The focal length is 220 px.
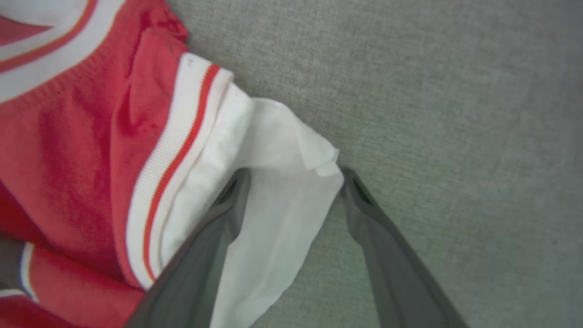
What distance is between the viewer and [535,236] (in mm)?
100

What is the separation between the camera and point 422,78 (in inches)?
3.54

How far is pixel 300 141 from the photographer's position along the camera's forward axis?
0.090 m

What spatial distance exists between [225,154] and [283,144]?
0.078 feet

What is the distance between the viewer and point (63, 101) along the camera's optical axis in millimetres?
80

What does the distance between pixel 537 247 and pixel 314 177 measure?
11.5 centimetres

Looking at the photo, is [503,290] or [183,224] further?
[503,290]

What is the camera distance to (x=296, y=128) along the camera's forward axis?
89 mm

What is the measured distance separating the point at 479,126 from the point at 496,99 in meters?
0.013

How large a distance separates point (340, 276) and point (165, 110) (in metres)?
0.105

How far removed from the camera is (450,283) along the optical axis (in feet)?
0.345

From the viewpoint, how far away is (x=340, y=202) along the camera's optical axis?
0.100 meters

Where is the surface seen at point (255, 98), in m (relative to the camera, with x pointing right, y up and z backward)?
(-0.014, 0.026, -0.088)

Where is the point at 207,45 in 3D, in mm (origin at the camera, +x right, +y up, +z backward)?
(-35, 49, -91)

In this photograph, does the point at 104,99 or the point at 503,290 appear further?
the point at 503,290

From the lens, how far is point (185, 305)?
0.056 meters

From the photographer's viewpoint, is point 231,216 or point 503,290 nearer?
point 231,216

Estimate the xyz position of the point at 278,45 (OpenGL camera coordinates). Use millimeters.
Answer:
(-5, 48, -90)

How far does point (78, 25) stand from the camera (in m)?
0.080

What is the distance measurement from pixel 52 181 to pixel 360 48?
135mm

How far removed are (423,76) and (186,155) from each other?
9.8cm
